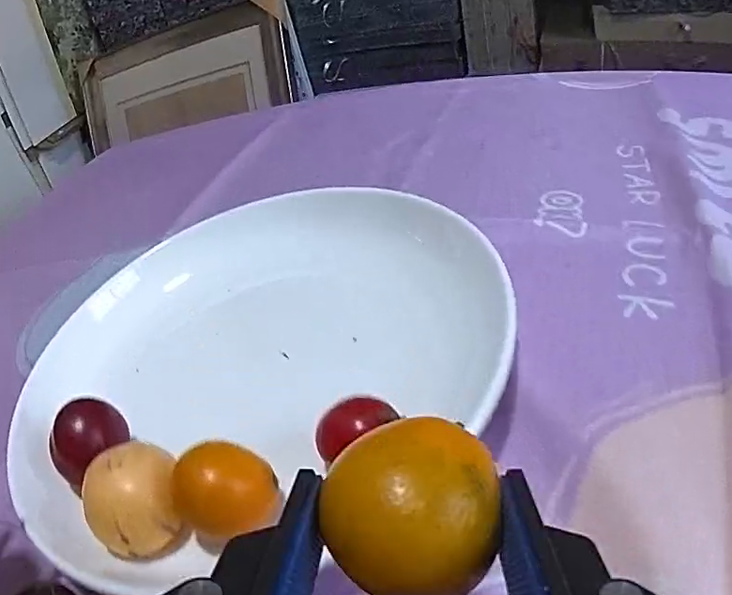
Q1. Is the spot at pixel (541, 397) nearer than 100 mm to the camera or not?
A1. no

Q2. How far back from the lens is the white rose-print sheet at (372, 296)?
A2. I can't answer that: there isn't a white rose-print sheet in the photo.

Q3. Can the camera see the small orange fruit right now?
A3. yes

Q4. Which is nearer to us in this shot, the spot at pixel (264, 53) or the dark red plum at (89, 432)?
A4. The dark red plum at (89, 432) is nearer.

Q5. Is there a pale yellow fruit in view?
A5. yes

